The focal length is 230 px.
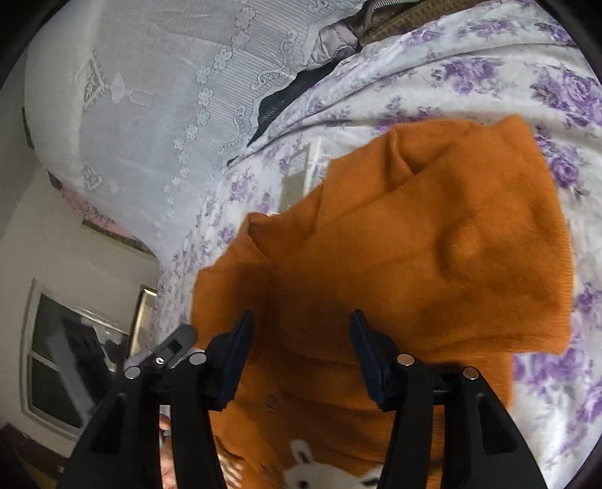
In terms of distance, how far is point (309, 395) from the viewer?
13.0cm

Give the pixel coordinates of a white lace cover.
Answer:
(158, 113)

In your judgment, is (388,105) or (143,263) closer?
(388,105)

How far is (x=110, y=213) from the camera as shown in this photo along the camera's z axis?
796 millimetres

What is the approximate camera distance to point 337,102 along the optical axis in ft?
0.69

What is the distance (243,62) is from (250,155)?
0.22 metres

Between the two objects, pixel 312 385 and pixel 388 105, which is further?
pixel 388 105

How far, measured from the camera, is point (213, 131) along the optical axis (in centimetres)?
50.4

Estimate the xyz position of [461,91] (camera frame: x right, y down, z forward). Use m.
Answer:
(0.113, -0.118, 0.103)

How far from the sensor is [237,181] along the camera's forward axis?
1.392 ft

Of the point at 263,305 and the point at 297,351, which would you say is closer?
the point at 297,351

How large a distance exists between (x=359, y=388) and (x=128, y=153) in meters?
0.84

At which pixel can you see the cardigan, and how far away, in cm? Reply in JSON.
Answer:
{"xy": [433, 241], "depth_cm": 10.4}

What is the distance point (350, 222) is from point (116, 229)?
1745 millimetres

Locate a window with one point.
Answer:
[68,357]

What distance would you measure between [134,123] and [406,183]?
0.71 m

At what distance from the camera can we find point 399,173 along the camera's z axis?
13.1 centimetres

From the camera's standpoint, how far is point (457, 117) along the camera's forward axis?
11.1 cm

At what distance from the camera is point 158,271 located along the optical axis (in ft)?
5.19

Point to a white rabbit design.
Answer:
(324, 470)

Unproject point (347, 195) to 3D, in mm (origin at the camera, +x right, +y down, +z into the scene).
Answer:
(33, -46, 164)
